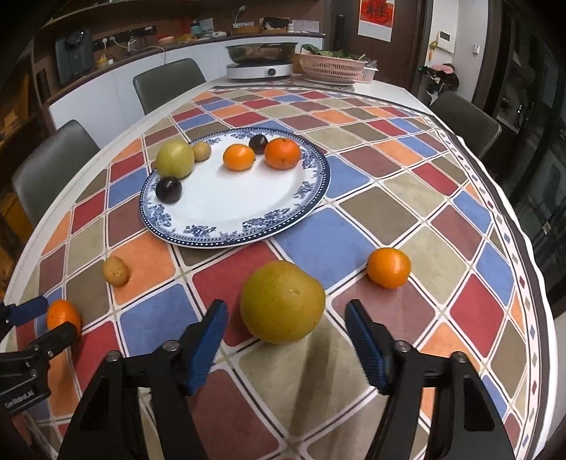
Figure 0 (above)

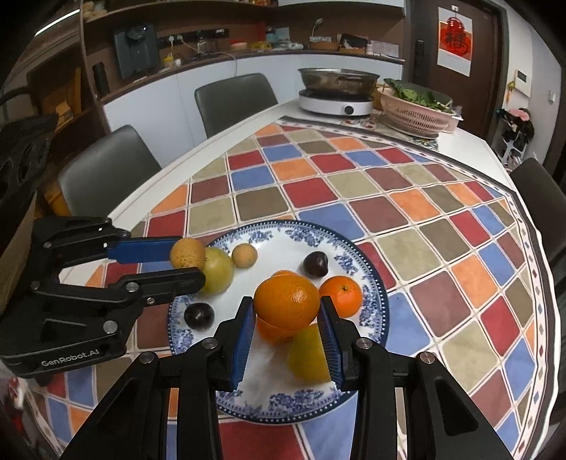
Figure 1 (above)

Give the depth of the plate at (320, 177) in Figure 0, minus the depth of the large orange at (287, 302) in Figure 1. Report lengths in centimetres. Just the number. 11.2
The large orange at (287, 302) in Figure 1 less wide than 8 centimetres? yes
